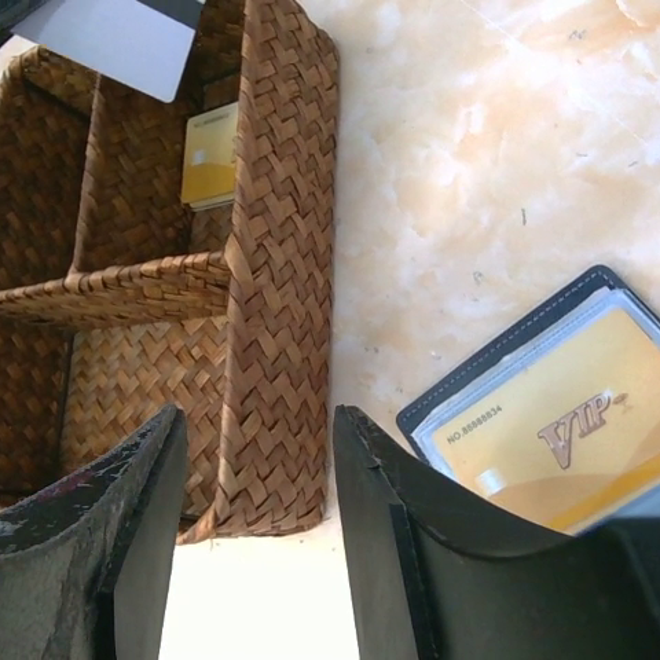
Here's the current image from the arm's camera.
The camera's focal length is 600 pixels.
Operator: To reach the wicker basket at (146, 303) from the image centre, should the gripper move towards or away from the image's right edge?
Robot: away from
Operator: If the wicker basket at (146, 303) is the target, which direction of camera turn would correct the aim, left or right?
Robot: left
